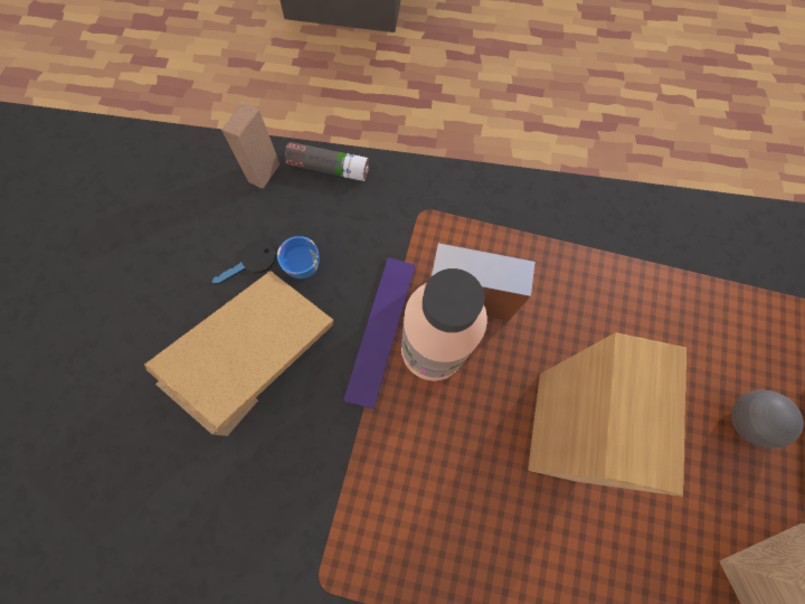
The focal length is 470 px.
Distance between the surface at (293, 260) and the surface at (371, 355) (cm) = 9.6
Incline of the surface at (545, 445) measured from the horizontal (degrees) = 90
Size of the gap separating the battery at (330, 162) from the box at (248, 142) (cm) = 0.7
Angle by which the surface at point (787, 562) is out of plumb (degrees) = 0
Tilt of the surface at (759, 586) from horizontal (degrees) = 90
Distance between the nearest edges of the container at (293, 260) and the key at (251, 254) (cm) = 0.7
